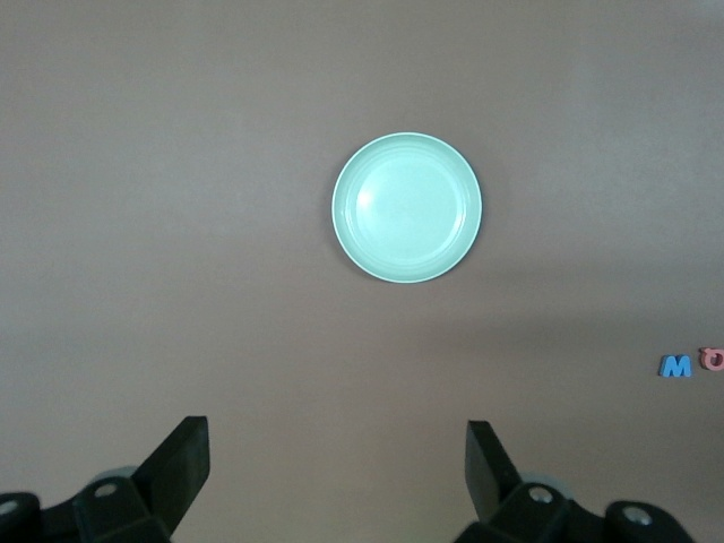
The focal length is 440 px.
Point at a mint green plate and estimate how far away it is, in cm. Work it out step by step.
Location: (405, 200)
Edge pixels: (407, 132), (407, 282)
Size in pixels = 282 - 132 = 150 px
Physical size ≈ 19.9 cm
Depth = focal length · physical size / size in pixels = 440 · 19.9 / 150 = 58.4 cm
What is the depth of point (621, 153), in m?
0.590
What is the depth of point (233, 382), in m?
0.652
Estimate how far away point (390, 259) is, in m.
0.612
